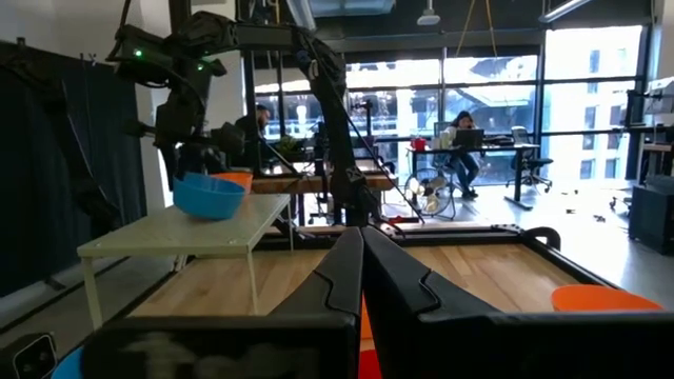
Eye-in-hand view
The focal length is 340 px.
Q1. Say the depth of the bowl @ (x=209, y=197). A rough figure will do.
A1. Around 0.51 meters.

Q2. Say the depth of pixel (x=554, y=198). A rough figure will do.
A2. Around 4.31 meters.

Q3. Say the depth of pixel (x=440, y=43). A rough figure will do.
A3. Around 4.23 meters.

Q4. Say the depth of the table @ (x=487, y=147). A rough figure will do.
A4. Around 3.62 meters.

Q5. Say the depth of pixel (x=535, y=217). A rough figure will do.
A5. Around 3.93 meters.

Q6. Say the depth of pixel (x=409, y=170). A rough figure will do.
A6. Around 4.15 meters.

